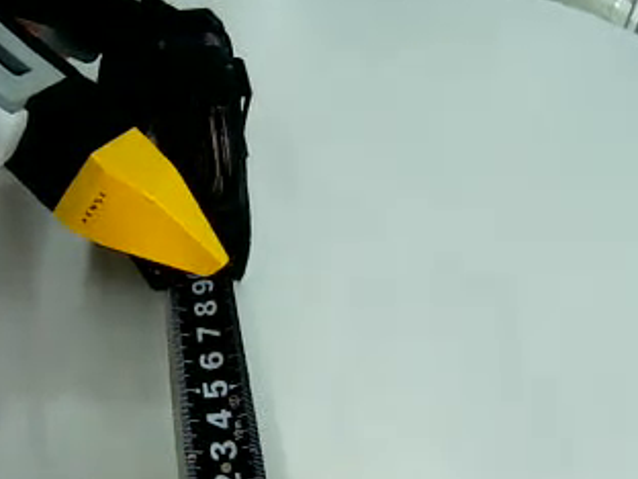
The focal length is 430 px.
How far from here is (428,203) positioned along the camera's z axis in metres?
0.198

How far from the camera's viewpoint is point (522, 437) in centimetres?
14.0

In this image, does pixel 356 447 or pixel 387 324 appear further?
pixel 387 324

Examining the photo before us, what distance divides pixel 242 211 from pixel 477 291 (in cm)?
10.2

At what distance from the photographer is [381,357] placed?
15.3 cm

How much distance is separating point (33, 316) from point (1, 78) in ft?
0.346

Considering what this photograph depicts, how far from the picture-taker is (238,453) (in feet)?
0.353

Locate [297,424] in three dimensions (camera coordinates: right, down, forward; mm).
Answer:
(-6, 62, 136)

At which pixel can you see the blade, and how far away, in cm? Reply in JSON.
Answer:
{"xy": [209, 400], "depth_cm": 11.5}

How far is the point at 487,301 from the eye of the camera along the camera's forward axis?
0.562 feet

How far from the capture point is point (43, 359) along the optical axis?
0.139 meters

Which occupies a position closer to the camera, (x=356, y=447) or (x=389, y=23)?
(x=356, y=447)

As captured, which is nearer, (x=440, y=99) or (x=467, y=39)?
(x=440, y=99)

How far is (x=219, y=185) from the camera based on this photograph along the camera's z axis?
141mm

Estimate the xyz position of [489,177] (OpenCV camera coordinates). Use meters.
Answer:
(0.090, -0.034, 0.214)

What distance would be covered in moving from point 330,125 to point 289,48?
3.47 inches

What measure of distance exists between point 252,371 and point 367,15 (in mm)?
298

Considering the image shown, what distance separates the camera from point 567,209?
0.687ft
